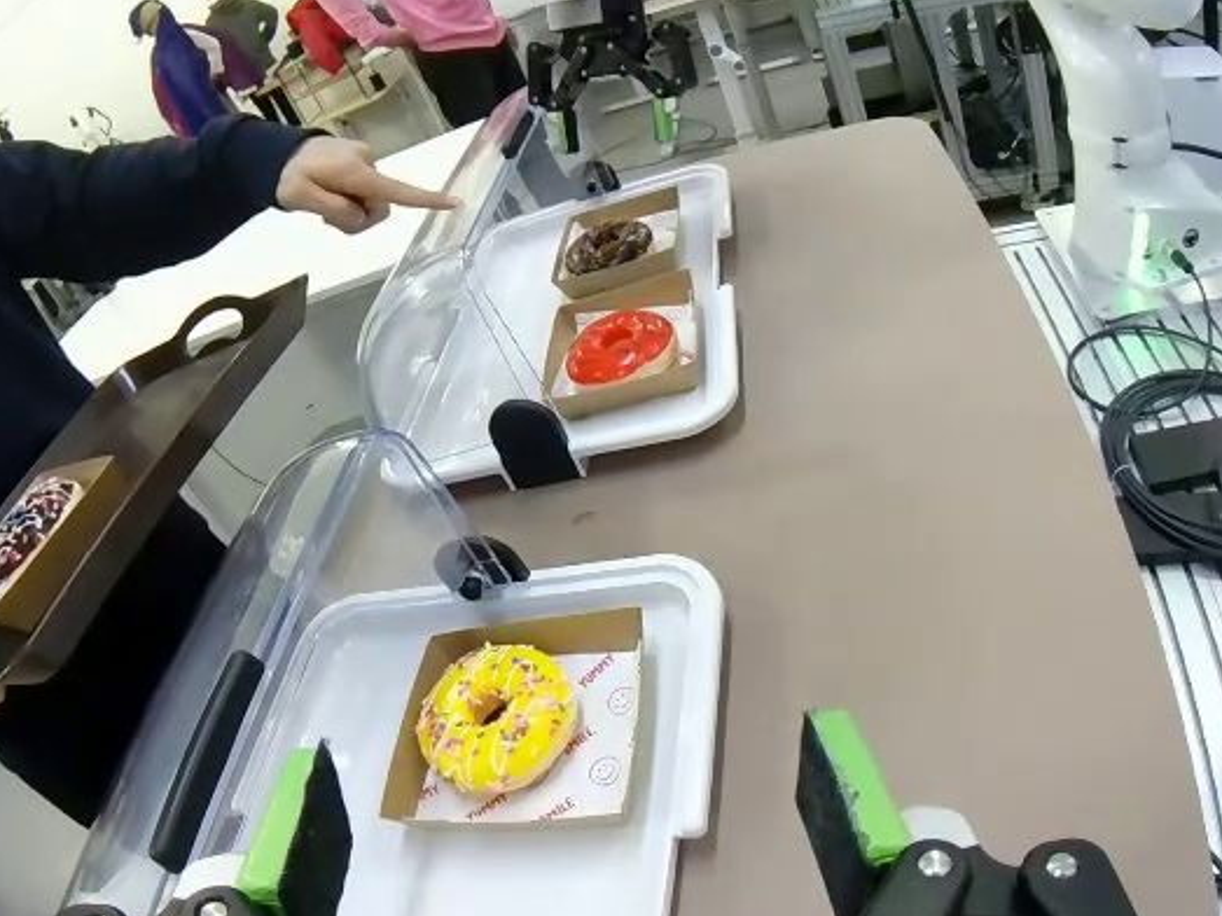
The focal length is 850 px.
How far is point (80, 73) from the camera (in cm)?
353.4
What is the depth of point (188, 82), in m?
3.214
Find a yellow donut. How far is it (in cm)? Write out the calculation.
Position in the image: (498, 716)
Edges: (450, 782), (546, 655)
Size in pixels = sqrt((546 - 450)**2 + (782 - 655)**2) = 159 px
Actual size ~ 9.1 cm
Distance from the camera = focal length * actual size / size in pixels = 850 * 9.1 / 159 = 48.6 cm
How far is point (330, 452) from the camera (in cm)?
44.3
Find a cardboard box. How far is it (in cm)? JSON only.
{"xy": [587, 786], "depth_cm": 43.4}
